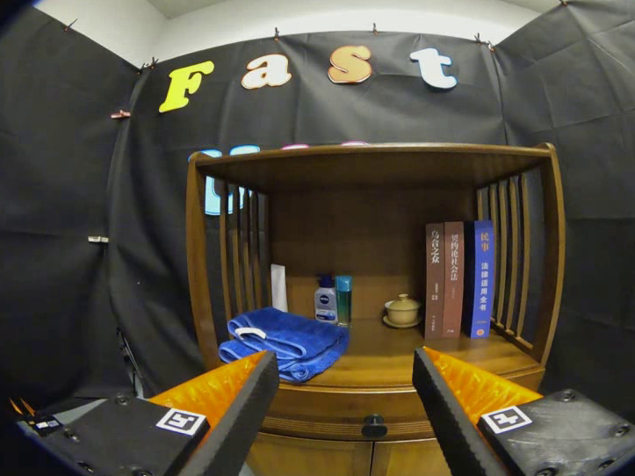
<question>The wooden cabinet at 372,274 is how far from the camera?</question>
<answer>The depth is 68.9 cm.</answer>
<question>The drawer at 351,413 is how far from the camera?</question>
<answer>The depth is 35.7 cm.</answer>
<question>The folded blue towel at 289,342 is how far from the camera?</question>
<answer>The depth is 42.2 cm.</answer>
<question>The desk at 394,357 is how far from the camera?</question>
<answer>The depth is 45.0 cm.</answer>
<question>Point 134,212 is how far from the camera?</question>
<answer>The depth is 111.6 cm.</answer>
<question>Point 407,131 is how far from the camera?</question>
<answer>The depth is 104.0 cm.</answer>
